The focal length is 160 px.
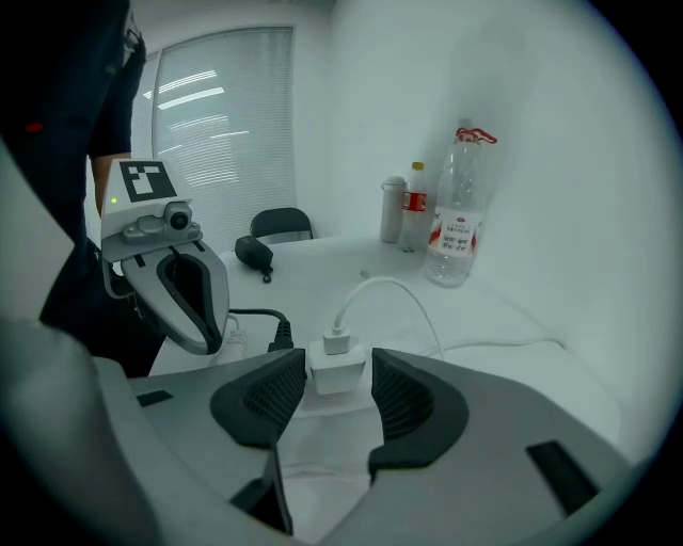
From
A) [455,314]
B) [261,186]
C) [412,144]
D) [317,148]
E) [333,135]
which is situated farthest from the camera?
[261,186]

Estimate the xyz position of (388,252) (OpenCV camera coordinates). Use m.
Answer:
(0.142, -0.052, 0.464)

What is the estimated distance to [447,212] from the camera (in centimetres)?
24.5

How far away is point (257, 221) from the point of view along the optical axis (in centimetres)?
110.5

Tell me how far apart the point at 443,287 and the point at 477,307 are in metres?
0.079

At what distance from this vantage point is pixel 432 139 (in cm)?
31.5

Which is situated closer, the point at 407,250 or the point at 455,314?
the point at 455,314

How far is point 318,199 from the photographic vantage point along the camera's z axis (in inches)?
42.64

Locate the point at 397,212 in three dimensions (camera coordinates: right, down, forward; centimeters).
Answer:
(17.9, -18.1, 47.9)

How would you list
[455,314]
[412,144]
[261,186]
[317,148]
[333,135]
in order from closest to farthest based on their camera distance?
[455,314] < [412,144] < [333,135] < [317,148] < [261,186]

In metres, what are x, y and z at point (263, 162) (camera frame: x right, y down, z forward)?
(-0.571, -0.789, 0.991)

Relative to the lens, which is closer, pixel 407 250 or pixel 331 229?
pixel 407 250

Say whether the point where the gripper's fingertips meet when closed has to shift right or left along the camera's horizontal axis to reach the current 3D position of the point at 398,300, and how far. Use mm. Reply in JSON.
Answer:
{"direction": "right", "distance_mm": 110}

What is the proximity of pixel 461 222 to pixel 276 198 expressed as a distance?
124.8cm

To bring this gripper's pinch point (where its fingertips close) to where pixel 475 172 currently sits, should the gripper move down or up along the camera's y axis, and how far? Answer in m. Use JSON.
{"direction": "up", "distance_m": 0.220}

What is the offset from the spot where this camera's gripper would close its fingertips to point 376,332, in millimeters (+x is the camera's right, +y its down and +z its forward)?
(57, 36, 110)

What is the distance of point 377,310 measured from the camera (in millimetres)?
254

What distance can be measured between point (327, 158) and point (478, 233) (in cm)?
93.5

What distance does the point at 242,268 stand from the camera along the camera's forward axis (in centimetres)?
38.6

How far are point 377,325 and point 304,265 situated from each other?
241mm

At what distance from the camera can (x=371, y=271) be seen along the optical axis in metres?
0.363

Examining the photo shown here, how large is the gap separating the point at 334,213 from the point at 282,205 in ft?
1.741

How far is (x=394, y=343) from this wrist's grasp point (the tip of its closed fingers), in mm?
130

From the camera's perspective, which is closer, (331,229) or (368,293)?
(368,293)

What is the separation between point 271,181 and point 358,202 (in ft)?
2.577

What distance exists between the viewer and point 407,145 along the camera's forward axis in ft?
1.307

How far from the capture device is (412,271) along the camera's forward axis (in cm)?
36.0
